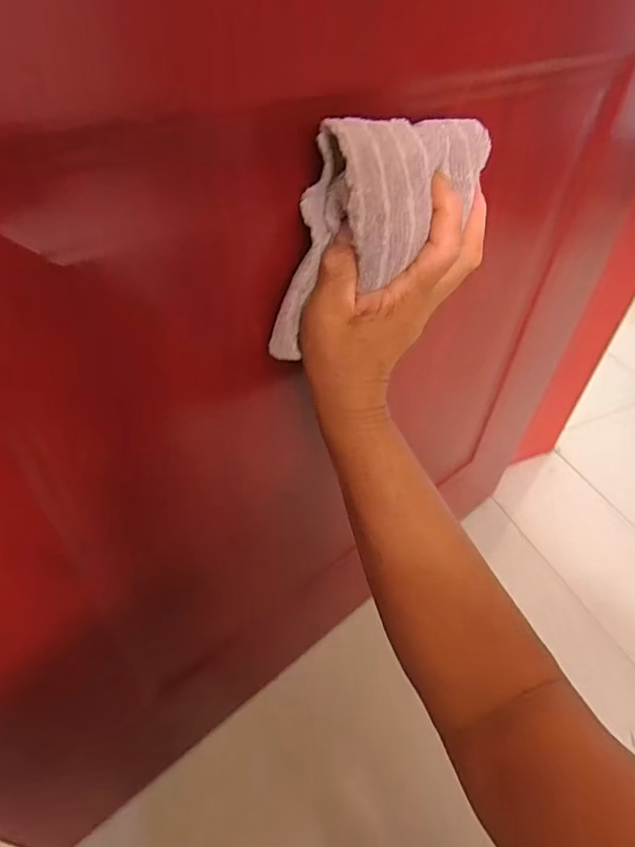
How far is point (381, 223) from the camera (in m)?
0.26
